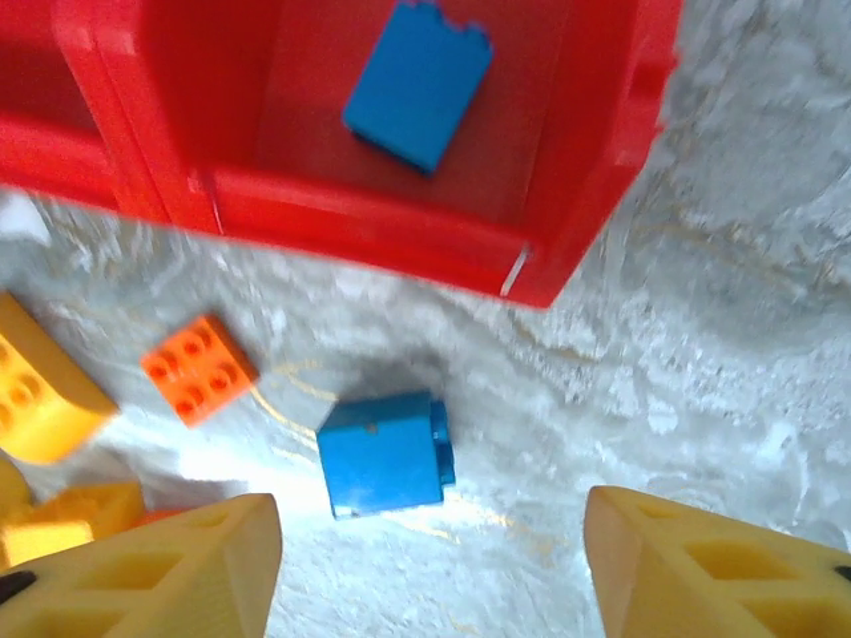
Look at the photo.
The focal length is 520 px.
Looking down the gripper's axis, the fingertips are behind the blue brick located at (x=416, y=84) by 3.8 in.
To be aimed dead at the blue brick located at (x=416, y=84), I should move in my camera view up.
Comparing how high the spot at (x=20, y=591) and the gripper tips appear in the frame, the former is lower.
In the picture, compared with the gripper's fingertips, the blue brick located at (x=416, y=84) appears higher.
